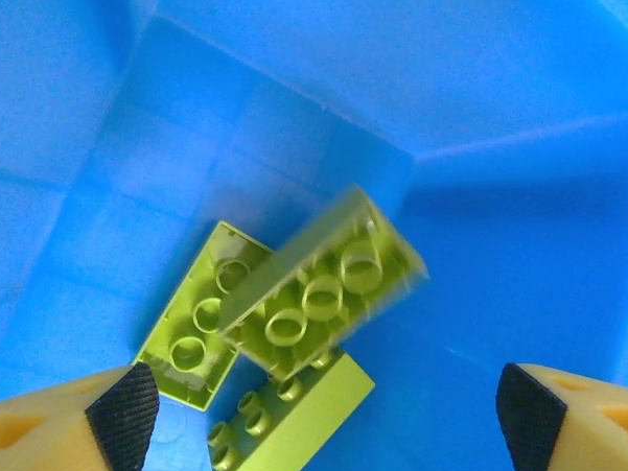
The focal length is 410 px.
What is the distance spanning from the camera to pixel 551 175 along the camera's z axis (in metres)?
0.12

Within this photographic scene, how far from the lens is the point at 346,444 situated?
0.532 ft

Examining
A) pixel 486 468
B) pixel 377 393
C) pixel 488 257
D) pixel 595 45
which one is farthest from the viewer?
pixel 377 393

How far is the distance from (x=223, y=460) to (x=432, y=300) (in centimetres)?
9.3

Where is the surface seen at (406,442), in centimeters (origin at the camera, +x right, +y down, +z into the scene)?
(3.1, 6.8, 13.5)

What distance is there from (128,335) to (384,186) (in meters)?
0.12

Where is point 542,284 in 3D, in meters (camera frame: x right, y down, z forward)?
(0.063, 0.013, 0.111)

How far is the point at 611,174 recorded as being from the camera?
10.3cm

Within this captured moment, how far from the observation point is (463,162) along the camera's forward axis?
15.7cm

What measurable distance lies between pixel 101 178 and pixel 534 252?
0.14m

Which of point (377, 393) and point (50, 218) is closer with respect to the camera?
point (50, 218)

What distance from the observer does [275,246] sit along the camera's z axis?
0.552 ft

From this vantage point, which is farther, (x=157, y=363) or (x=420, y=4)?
(x=157, y=363)

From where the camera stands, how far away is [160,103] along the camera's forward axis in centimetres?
15.0

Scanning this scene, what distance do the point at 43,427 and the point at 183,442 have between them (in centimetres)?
10.7

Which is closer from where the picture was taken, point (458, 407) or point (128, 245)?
point (458, 407)

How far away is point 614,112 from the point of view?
10.0 cm

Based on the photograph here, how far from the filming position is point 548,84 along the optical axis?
0.10 metres

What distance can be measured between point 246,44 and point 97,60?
0.05m

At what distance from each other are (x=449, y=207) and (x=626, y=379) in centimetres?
8.1

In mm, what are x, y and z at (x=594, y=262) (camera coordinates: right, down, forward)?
(70, 7, 101)

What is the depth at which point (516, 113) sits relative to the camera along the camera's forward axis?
0.395ft

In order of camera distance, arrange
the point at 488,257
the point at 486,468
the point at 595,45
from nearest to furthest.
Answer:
1. the point at 595,45
2. the point at 486,468
3. the point at 488,257
